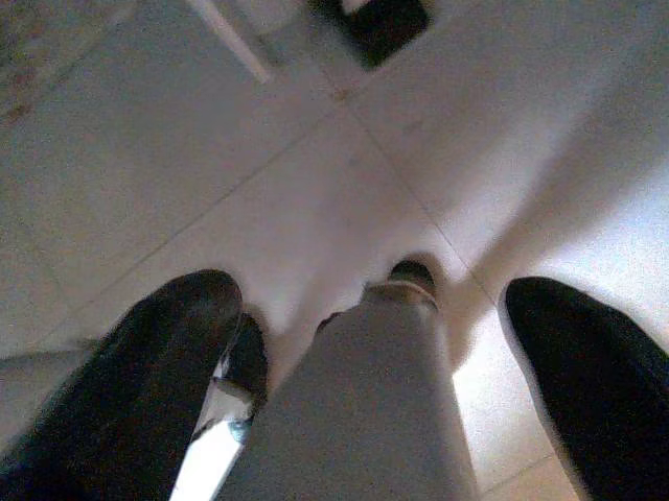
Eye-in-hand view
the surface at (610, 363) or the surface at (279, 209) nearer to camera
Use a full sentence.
Of the surface at (610, 363) and the surface at (279, 209), the one in front from the camera's view is the surface at (610, 363).
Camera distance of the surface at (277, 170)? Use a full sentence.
The surface at (277, 170) has a depth from the camera of 64.3 cm.
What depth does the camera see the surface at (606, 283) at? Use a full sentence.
The distance from the camera to the surface at (606, 283) is 55.4 cm.
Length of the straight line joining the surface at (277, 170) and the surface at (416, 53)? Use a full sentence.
The real-world distance between the surface at (277, 170) and the surface at (416, 53) is approximately 26.2 cm.
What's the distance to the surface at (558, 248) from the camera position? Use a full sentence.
In this image, the depth of the surface at (558, 248) is roughly 56.4 cm.
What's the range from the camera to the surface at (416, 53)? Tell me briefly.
The depth of the surface at (416, 53) is 60.3 cm.
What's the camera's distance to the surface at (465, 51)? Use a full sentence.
In camera coordinates, the surface at (465, 51) has a depth of 58.4 cm.
